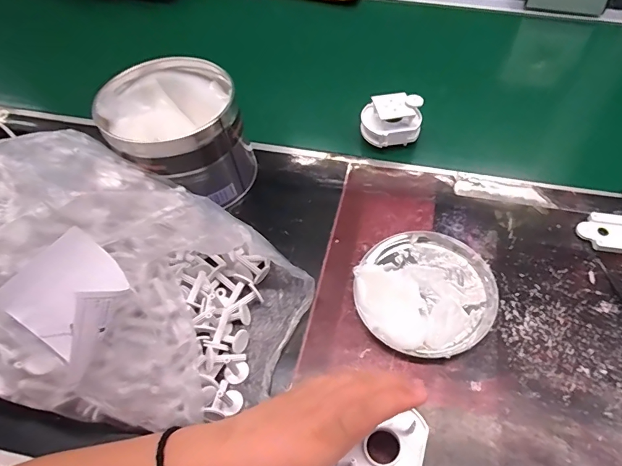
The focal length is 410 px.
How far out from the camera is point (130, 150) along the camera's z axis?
39.2 cm

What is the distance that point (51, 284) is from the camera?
32.1cm

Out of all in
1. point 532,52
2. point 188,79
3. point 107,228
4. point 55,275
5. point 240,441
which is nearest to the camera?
point 240,441

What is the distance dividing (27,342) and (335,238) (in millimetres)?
264

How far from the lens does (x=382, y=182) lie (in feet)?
1.51

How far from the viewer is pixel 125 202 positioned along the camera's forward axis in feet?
1.19

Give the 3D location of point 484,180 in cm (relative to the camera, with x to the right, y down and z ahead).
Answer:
(19.9, -5.9, 45.2)

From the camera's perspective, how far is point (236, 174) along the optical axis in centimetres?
44.3

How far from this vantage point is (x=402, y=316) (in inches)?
13.75

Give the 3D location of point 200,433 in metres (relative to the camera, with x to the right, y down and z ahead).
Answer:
(-0.070, 0.130, 0.262)

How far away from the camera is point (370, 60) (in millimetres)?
838

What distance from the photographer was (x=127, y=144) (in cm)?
38.8

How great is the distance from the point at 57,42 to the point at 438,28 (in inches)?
37.42

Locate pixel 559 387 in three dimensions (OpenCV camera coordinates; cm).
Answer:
(20.6, 12.8, 30.6)

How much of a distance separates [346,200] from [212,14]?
0.58 meters

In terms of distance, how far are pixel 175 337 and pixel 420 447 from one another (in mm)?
206

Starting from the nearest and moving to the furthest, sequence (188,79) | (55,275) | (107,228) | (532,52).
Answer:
(55,275) < (107,228) < (188,79) < (532,52)

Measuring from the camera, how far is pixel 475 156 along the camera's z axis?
911 millimetres

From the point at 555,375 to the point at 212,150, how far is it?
14.39 inches

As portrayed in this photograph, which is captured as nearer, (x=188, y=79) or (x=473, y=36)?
(x=188, y=79)

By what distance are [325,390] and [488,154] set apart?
794mm

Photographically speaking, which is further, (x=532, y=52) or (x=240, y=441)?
(x=532, y=52)

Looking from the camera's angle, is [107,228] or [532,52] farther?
[532,52]
